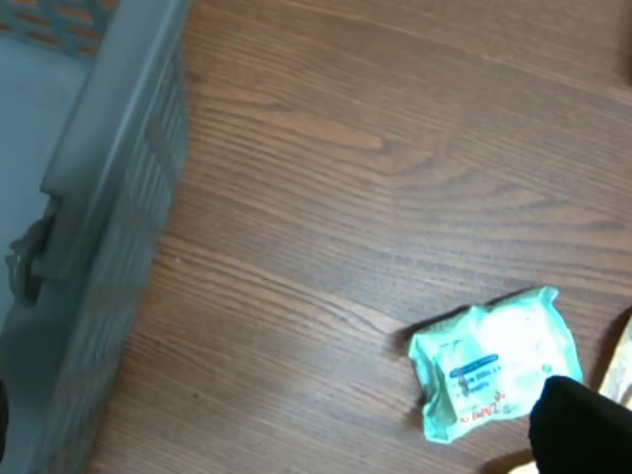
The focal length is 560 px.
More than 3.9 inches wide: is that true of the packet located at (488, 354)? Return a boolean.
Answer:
false
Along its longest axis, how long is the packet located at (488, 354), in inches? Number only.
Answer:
4.1
